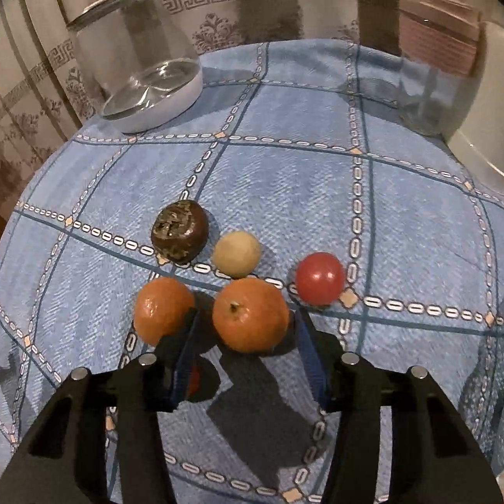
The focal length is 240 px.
A crop window is centered on the small pale fruit located at (237,254). To re-center it on the red fruit located at (320,277), which way should it slide, right or left?
Answer: Right.
If this shot were displayed unmirrored, unlike a selfie preview, is the dark brown fruit located at (180,235) on the right or left of the red fruit located at (320,277)?
Answer: Left.
